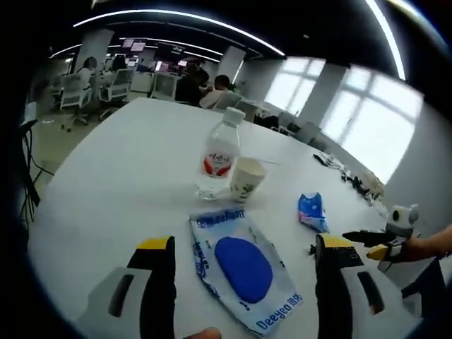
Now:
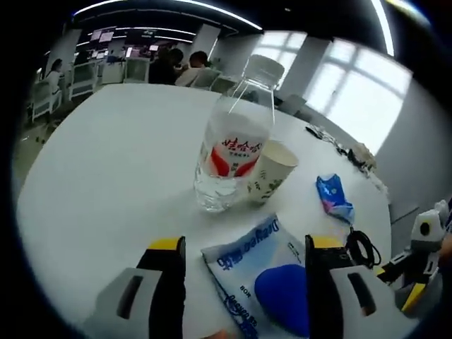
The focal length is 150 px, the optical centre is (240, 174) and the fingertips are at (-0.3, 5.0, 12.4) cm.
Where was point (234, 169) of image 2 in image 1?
[215, 171]
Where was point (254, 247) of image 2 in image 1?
[223, 222]
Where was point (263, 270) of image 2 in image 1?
[224, 237]
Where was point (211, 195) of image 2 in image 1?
[204, 187]
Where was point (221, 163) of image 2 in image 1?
[208, 166]
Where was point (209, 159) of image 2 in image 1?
[202, 164]
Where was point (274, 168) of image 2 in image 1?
[246, 176]
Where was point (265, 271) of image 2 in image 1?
[225, 237]
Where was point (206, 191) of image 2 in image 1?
[201, 184]
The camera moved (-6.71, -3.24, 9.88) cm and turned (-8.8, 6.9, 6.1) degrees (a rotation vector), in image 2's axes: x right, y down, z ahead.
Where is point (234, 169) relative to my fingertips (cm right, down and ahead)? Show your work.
Same point in image 1: (215, 171)
Lens distortion: small
Without the rotation = (215, 171) rotated by (8.8, -6.9, -6.1) degrees = (194, 151)
Shift in x = 194 − 234 = -40 px
Pixels from centre = 194 − 240 = -46 px
Depth = (focal length × move right − pixels from centre × move ahead) / shift = (150 × (-6.71) − (-46) × 9.88) / (-40) = (-1006.5 − (-454.48)) / (-40) = -552.02 / (-40) = 13.8 cm
Right of the camera = (x − centre x) × depth / focal length = (234 − 240) × 13.8 / 150 = -0.6 cm
Down from the camera = (y − centre y) × depth / focal length = (169 − 174) × 13.8 / 150 = -0.5 cm
Offset = (right, down, depth) − fingertips = (-0.6, -0.5, 13.8) − (-0.3, 5.0, 12.4) = (-0.3, -5.5, 1.4) cm
Would the fingertips close on that exact spot? no
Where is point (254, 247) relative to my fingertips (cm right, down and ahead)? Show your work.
Same point in image 1: (223, 222)
Lens distortion: too large to triangulate
Depth by eye ≈ 15.0 cm
Right of the camera ≈ 1.6 cm
Down from the camera ≈ 8.0 cm
Offset = (right, down, depth) − fingertips = (1.6, 8.0, 15.0) − (-0.3, 5.0, 12.4) = (1.9, 3.0, 2.6) cm
Would the fingertips close on that exact spot? no
